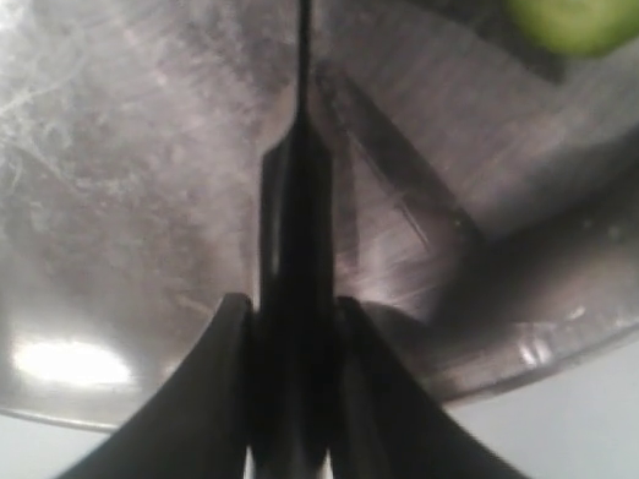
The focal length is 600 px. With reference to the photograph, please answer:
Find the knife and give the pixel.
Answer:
(296, 196)

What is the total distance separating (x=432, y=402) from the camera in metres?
0.087

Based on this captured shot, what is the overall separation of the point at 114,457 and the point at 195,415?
13mm

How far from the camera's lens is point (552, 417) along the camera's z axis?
140 mm

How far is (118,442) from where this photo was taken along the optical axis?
0.079m

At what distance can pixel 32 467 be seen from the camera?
0.193 meters

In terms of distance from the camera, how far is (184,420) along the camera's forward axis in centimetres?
8.3

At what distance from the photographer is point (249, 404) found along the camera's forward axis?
0.351 feet

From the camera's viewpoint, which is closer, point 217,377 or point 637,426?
point 217,377

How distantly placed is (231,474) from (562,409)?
81 mm

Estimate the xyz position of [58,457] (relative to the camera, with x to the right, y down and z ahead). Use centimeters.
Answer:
(-8.2, 6.8, 18.8)

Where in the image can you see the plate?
(123, 183)

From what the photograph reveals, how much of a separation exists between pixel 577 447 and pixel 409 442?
8.4cm

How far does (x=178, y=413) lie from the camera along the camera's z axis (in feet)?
0.278

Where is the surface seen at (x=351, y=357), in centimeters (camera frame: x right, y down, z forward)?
(0.5, 1.9, 9.8)

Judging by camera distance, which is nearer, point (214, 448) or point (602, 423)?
point (214, 448)

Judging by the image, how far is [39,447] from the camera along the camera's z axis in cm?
18.6

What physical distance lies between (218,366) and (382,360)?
2.6cm
